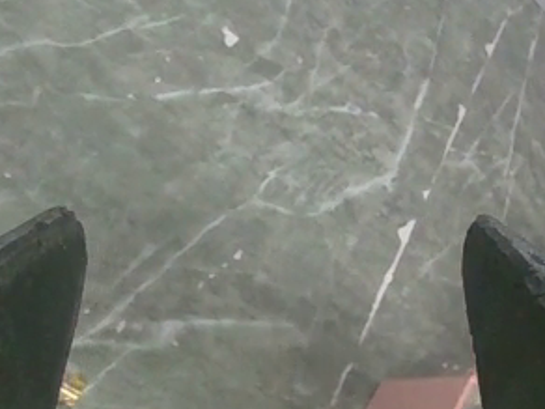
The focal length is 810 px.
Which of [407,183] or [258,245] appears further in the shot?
[407,183]

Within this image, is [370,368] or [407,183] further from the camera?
[407,183]

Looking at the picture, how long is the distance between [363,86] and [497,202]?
147 millimetres

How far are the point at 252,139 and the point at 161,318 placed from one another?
12.5 cm

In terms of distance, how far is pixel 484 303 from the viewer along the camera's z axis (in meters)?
0.131

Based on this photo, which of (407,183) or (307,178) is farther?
(407,183)

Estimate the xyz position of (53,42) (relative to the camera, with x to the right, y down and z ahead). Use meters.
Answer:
(-0.118, -0.088, 0.434)

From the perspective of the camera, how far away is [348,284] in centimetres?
51.6

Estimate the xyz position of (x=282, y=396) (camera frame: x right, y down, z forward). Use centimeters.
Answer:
(0.7, 10.9, 47.2)

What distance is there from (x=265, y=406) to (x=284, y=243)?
0.095m

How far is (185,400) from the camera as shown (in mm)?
438

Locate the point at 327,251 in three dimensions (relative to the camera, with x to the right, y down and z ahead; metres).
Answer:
(0.035, 0.028, 0.512)

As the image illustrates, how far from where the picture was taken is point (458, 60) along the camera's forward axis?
0.622 metres

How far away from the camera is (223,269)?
0.466 metres

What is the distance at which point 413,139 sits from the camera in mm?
576

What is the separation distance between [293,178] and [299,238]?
0.038 metres

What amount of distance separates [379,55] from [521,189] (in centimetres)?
16.6

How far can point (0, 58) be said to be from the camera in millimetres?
416

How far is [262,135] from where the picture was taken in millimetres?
501

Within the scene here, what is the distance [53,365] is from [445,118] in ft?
1.644

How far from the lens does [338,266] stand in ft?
1.689
